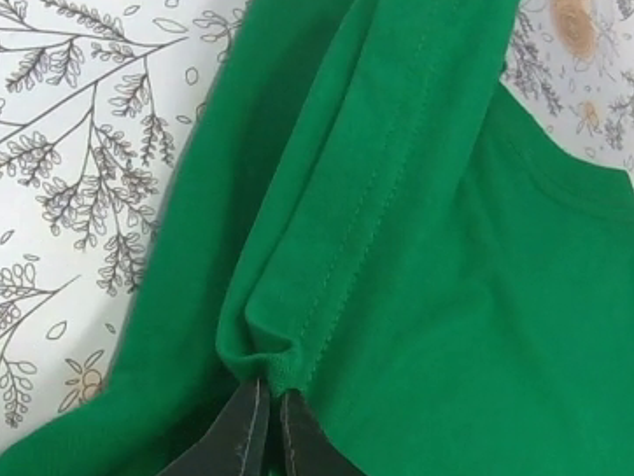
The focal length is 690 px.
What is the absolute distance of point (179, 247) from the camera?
195 mm

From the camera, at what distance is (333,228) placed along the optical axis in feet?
0.58

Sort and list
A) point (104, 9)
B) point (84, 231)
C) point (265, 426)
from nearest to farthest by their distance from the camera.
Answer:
1. point (265, 426)
2. point (84, 231)
3. point (104, 9)

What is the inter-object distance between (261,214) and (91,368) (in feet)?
0.20

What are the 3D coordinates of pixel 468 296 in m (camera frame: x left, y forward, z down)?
(-0.058, 0.265, 0.023)

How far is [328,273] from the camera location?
0.17 meters

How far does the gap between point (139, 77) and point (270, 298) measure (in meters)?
0.09

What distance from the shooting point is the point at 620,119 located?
15.63 inches

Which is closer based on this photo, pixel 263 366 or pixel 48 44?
pixel 263 366

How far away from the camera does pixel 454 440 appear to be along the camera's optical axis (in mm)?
245

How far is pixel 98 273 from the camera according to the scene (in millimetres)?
184

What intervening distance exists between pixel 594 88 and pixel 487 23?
198 mm

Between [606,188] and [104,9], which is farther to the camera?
[606,188]

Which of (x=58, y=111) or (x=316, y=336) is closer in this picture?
(x=316, y=336)

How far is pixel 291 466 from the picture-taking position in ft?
0.31

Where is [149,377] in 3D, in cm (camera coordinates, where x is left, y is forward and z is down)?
(4.3, 17.2, 3.6)

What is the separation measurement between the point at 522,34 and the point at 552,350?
0.16 m

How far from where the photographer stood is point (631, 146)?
0.40 meters

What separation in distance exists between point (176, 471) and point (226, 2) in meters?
0.19

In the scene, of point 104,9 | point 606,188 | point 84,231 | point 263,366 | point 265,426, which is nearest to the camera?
point 265,426

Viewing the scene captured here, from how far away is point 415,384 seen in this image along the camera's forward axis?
240 mm

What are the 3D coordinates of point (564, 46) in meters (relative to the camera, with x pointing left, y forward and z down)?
(-0.129, 0.378, -0.099)

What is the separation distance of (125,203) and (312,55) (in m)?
0.09
